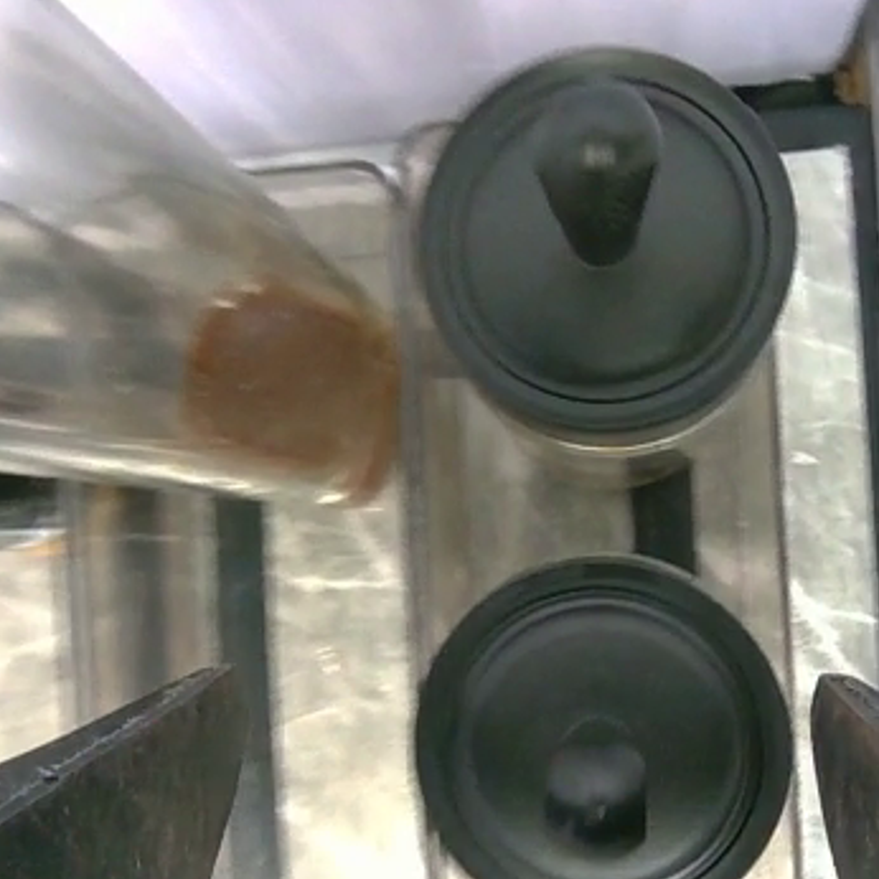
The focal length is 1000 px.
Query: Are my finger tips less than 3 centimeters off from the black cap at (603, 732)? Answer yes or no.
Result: yes
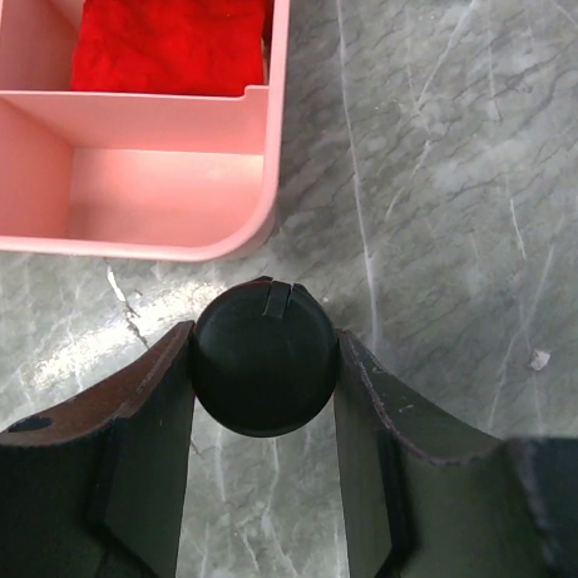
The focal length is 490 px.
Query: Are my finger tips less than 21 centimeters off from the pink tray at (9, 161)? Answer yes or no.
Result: yes
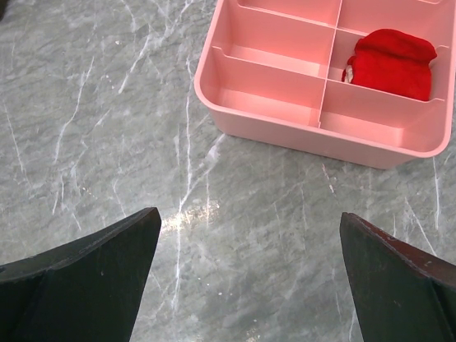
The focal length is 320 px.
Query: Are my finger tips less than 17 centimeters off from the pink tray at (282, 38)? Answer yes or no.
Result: no
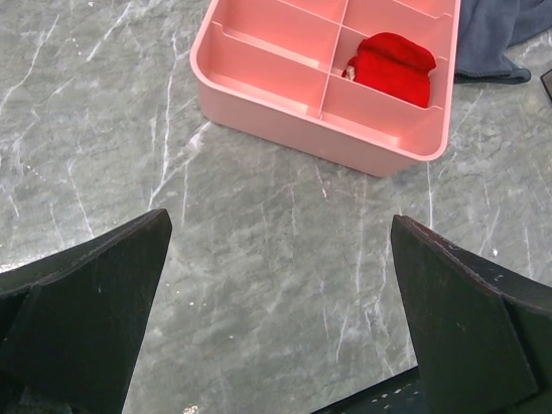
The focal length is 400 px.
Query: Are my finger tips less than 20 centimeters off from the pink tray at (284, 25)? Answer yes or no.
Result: no
